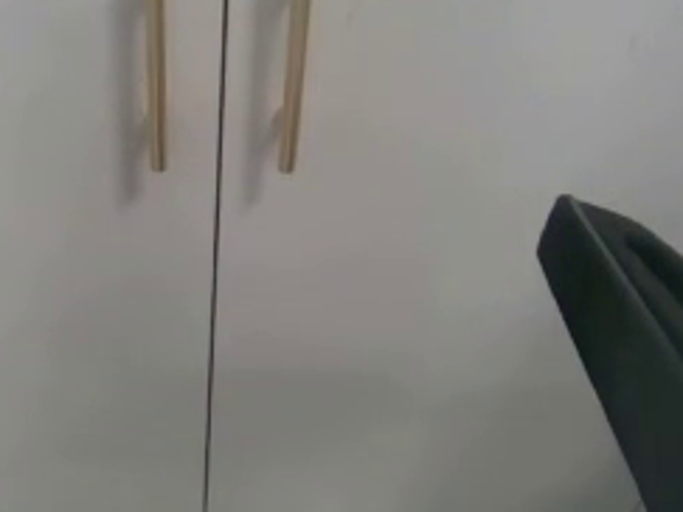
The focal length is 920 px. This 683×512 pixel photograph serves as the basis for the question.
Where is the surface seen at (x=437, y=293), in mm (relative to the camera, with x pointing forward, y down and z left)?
(705, 28, -65)

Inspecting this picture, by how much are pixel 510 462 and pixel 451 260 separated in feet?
0.84

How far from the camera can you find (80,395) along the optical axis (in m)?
0.73

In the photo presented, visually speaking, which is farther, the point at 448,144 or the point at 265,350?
the point at 265,350

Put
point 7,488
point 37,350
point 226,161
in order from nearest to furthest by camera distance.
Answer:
point 226,161 < point 37,350 < point 7,488

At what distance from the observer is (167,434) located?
2.550ft

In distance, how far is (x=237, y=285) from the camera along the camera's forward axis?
2.211ft

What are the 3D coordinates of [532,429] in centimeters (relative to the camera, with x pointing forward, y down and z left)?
(82.7, 14.7, -15.6)

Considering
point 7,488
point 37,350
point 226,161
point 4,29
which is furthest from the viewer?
point 7,488

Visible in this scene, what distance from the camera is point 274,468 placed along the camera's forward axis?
0.83 meters

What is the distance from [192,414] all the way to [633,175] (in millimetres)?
379

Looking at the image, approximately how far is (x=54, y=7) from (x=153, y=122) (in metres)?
0.09

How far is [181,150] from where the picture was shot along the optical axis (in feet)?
1.93

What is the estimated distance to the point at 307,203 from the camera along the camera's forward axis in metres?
0.63

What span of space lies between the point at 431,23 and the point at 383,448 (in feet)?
1.33

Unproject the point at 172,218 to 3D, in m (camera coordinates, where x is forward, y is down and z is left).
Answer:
(0.624, -0.026, 0.117)

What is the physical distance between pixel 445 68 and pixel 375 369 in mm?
272

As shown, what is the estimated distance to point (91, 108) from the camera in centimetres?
55.6

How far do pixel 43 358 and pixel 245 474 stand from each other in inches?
9.04

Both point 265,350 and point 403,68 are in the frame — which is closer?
point 403,68

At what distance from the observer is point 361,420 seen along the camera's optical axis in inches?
31.28

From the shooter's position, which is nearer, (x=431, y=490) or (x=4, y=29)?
(x=4, y=29)

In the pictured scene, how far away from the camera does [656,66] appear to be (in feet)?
1.97
